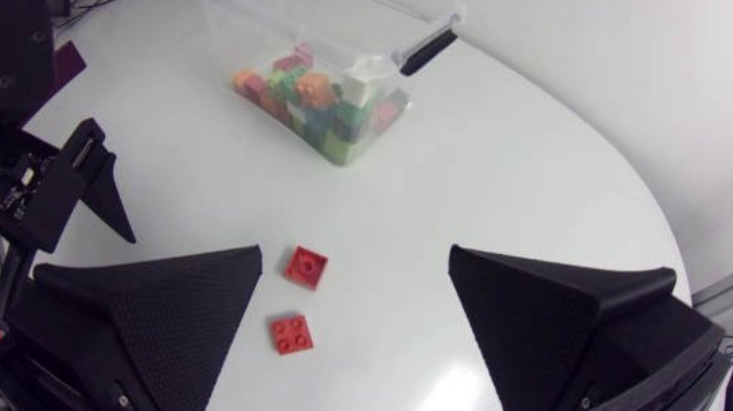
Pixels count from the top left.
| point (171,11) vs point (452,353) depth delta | 210 millimeters |
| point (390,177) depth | 360 millimeters |
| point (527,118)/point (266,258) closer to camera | point (266,258) |
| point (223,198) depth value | 316 millimeters |
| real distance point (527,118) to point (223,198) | 478 millimeters |
